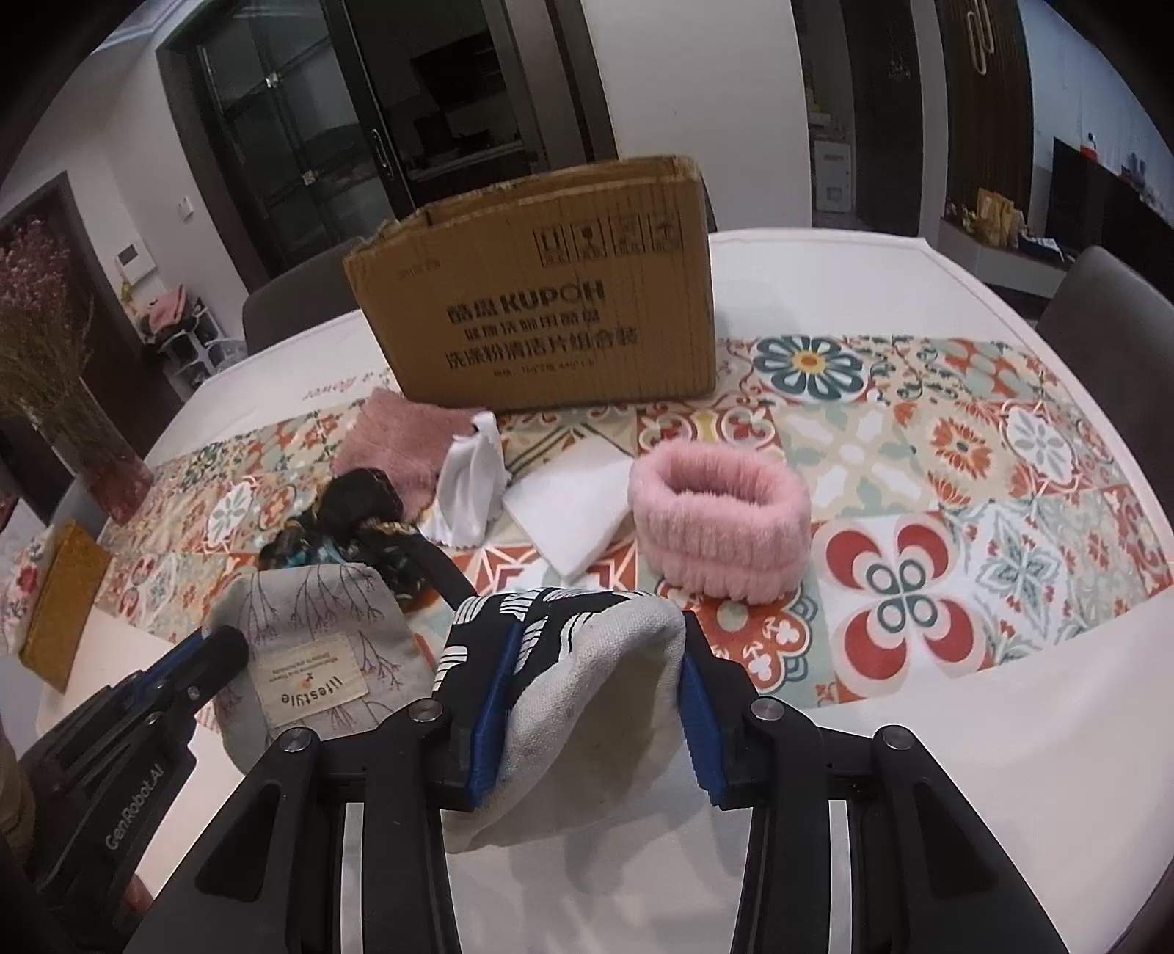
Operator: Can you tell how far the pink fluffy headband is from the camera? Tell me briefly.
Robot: 179 mm.
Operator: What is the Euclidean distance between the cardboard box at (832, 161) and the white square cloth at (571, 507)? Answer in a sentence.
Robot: It comes to 3670 mm.
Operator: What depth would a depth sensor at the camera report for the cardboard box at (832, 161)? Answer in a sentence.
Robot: I'd say 2247 mm.
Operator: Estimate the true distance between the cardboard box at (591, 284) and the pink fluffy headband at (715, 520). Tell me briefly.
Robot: Straight line: 155 mm.
